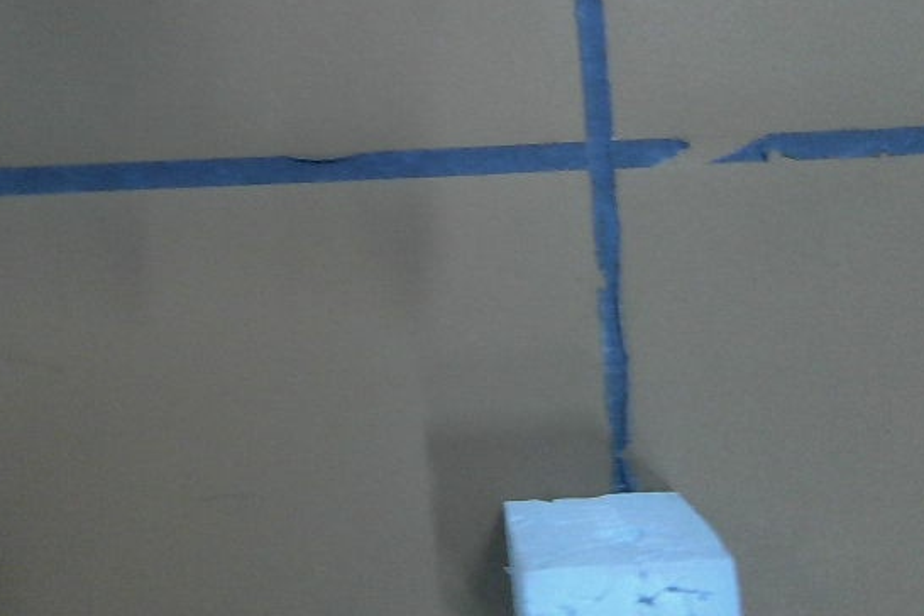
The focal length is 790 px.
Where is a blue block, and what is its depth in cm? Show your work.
Position in the image: (611, 555)
Endpoints: (510, 554), (728, 554)
Span in the image = 728 − 510 = 218 px
Actual span ≈ 6.2 cm
Depth = focal length × actual span / span in the image = 790 × 6.2 / 218 = 22.5 cm
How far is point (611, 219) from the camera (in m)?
0.28
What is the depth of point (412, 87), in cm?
28.5
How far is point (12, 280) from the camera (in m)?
0.28
